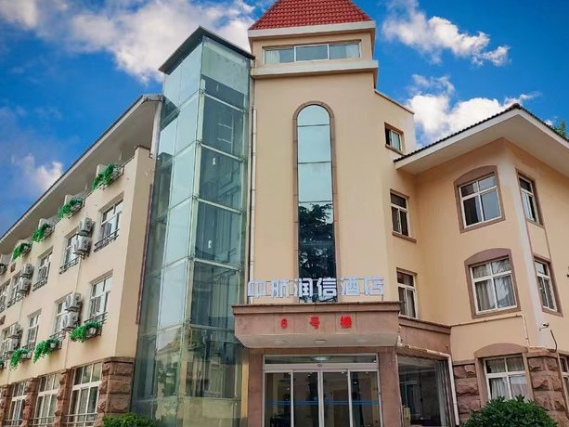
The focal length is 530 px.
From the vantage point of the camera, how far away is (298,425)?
43.2 ft

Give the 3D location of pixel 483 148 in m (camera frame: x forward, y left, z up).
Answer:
(15.26, -5.67, 1.87)

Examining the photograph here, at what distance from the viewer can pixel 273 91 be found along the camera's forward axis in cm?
1677

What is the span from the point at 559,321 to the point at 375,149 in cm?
668

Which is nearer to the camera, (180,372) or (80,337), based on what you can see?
(180,372)

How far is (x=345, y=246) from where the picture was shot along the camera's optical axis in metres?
14.6

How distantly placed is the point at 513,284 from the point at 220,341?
757 cm

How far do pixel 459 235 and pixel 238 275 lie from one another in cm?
637

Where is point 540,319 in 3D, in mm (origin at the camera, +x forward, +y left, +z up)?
(12943, -6224, -2583)

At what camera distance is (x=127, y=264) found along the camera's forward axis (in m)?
14.3

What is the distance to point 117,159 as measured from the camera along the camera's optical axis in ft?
61.0

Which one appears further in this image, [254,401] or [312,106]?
[312,106]

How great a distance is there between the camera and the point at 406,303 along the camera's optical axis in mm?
14806

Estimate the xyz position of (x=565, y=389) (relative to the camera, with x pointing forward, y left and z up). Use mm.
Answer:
(13034, -6890, -4311)

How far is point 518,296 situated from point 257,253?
6.80 meters

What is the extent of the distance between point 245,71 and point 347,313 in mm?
8603

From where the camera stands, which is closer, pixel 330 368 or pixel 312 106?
pixel 330 368

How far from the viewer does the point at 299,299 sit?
13741 millimetres

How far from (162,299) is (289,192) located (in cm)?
462

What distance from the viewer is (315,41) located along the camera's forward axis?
17465mm

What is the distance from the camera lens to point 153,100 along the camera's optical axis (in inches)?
641
